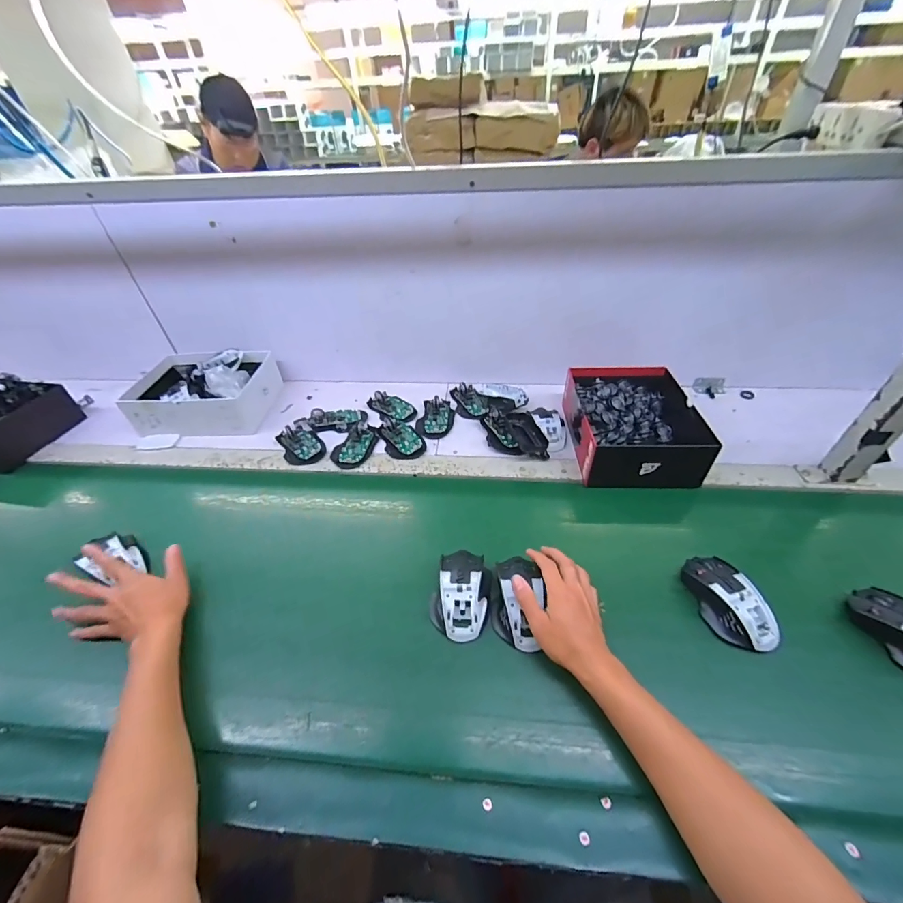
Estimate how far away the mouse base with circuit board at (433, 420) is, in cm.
78.9
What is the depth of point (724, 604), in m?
0.457
